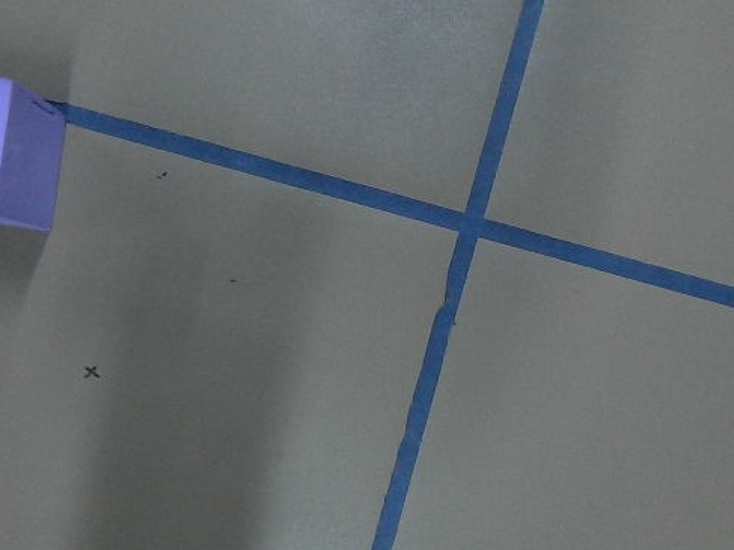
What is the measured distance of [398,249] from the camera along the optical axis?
0.358 m

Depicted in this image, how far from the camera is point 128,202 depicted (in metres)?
0.352

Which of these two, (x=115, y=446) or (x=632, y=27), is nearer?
(x=115, y=446)

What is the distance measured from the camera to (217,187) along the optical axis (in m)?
0.355

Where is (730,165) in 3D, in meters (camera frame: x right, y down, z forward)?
(0.188, -0.057, 0.370)

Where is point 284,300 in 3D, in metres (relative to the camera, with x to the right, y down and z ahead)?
(-0.042, 0.013, 0.354)

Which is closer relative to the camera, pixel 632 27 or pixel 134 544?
pixel 134 544

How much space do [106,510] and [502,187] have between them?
26.0 centimetres

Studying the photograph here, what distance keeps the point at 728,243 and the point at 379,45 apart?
8.18 inches

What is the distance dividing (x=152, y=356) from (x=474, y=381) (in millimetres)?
164

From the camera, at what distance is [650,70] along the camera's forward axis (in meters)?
0.370

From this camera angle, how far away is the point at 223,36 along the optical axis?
0.358 metres

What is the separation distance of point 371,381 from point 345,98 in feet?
0.479

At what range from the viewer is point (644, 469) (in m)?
0.361

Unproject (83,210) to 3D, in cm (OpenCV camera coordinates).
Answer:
(-14.4, -3.3, 35.0)

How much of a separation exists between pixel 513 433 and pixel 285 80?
0.215m

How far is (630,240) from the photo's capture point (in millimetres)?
366

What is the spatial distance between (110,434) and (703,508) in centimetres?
30.5

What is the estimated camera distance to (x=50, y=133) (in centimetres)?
33.6

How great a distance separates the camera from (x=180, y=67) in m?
0.356
